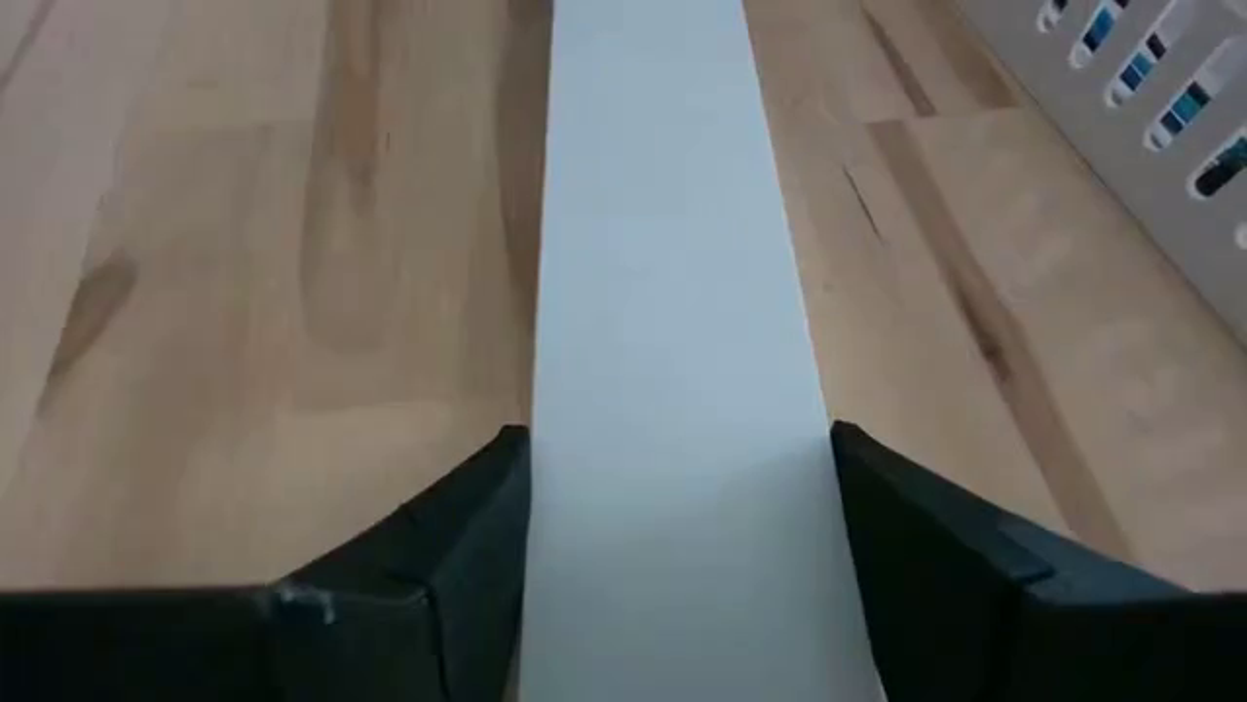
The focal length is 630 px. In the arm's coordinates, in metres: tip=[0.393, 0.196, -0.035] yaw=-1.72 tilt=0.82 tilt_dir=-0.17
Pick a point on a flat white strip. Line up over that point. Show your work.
Flat white strip: pixel (671, 390)
Where the gripper would land: (686, 460)
Gap right in the image ≈ -0.003 m
Gap up in the image ≈ 0.008 m
Image right, in the arm's axes = (cos(yaw), sin(yaw)) = (cos(-1.72), sin(-1.72)) = (-0.149, -0.989)
Image up, in the arm's axes = (-sin(yaw), cos(yaw)) = (0.989, -0.149)
Move = gap right × image right + gap up × image up = -0.003 × (-0.149, -0.989) + 0.008 × (0.989, -0.149) = (0.008, 0.002) m
New position = tip + move = (0.393, 0.196) + (0.008, 0.002) = (0.401, 0.198) m
Length of the move = √(0.008² + 0.002²) = 0.008 m
Lined up already (within 0.02 m)? 0.008 < 0.02, so yes
